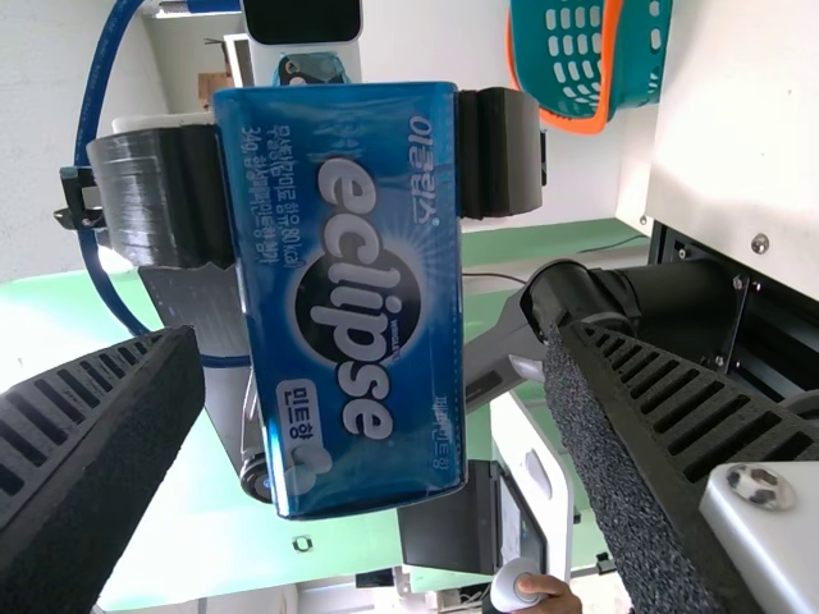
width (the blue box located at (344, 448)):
37mm
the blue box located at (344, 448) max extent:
76mm
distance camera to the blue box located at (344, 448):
93mm
